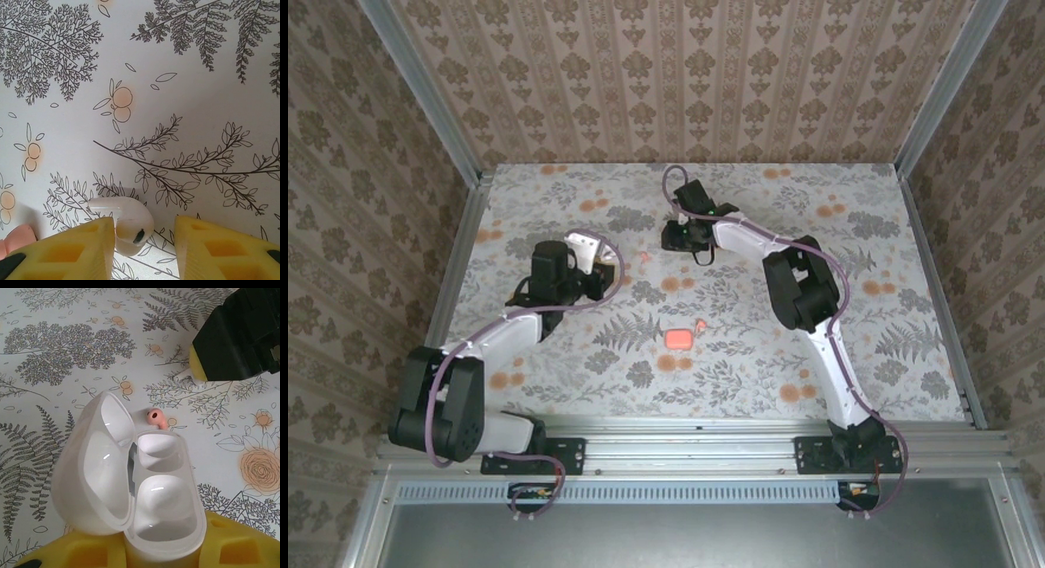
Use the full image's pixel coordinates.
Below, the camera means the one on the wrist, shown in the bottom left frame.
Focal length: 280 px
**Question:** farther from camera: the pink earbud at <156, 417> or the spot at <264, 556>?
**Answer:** The pink earbud at <156, 417>

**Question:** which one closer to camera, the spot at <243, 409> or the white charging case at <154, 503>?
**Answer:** The white charging case at <154, 503>

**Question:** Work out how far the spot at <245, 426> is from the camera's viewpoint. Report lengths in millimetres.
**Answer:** 254 mm

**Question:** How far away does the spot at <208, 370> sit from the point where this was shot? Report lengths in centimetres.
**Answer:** 22.8 cm

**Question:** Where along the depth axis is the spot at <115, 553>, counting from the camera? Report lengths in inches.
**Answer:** 2.6 in

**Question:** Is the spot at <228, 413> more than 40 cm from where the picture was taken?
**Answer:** No

